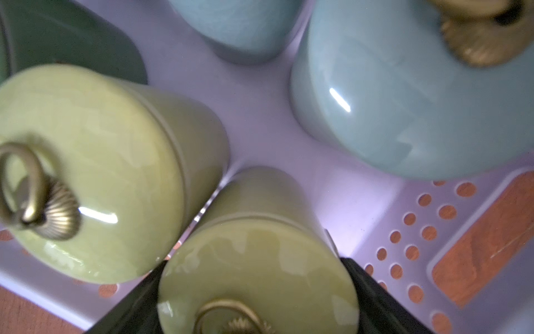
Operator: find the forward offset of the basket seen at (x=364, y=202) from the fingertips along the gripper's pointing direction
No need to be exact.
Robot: About 5 cm.
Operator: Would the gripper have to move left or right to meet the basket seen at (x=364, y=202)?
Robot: It's right for the basket seen at (x=364, y=202).
